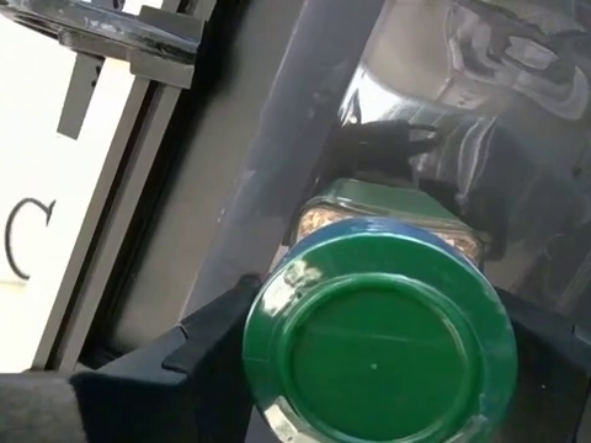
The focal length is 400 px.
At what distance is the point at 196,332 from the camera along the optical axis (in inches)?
2.81

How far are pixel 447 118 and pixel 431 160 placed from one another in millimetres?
18

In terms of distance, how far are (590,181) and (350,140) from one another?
3.88 inches

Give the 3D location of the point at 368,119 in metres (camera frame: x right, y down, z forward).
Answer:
(0.030, -0.041, 0.161)

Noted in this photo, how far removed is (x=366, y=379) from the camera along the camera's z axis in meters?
0.068

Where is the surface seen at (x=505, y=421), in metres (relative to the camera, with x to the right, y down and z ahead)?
(0.041, 0.039, 0.075)

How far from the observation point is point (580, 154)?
151 mm

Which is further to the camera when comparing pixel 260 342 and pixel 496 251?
pixel 496 251

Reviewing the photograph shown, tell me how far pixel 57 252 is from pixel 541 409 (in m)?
0.179

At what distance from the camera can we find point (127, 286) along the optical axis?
0.191m

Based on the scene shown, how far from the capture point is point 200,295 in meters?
0.187

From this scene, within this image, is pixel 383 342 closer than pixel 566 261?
Yes

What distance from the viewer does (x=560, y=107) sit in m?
0.149

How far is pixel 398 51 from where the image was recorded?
155 mm

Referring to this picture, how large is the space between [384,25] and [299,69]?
3.7 cm

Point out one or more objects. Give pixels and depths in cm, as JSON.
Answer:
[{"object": "round green-lidded spice jar", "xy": [374, 351], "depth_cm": 6.7}]

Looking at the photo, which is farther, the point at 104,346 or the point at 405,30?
the point at 104,346

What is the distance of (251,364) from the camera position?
0.072 meters
